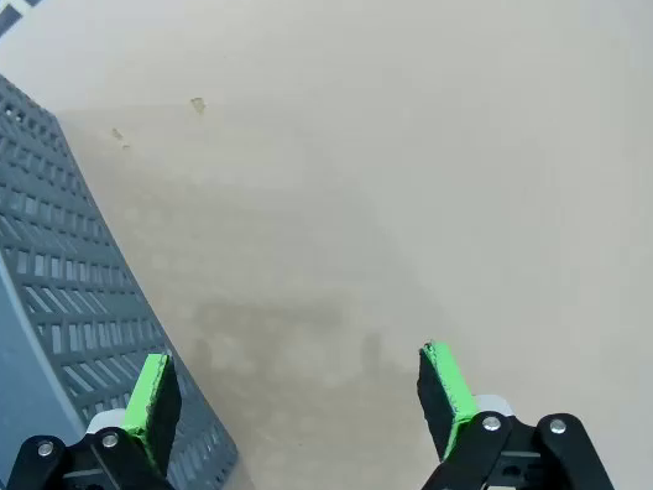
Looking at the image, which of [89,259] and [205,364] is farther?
[205,364]

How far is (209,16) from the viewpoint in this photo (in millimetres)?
269

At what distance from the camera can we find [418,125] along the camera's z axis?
0.255 metres

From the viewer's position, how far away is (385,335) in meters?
0.245

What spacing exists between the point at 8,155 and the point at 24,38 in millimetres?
187

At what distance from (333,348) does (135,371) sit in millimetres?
108

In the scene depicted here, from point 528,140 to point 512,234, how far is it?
60 mm

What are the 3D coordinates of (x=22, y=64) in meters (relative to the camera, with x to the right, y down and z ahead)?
(-0.238, -0.141, 0.275)

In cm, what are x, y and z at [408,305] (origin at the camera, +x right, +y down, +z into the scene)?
(4.6, 3.3, 24.6)

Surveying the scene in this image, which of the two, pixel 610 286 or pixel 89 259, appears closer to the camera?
pixel 89 259

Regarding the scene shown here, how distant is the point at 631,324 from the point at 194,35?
13.47 inches

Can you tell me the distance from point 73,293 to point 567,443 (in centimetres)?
18.9

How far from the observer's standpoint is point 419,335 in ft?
0.801

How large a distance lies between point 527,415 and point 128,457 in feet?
0.746

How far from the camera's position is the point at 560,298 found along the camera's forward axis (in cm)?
24.2

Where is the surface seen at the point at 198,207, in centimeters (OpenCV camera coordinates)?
(-7.5, -2.2, 25.6)

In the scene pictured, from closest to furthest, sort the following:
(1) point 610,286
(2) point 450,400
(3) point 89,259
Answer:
(2) point 450,400
(3) point 89,259
(1) point 610,286

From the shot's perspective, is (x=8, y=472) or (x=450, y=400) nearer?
(x=450, y=400)

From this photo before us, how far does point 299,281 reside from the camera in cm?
25.0

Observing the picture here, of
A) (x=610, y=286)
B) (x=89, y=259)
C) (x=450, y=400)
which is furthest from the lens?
(x=610, y=286)

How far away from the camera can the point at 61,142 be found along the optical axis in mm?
254

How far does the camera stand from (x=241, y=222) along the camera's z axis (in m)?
0.254

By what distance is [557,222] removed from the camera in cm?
24.6
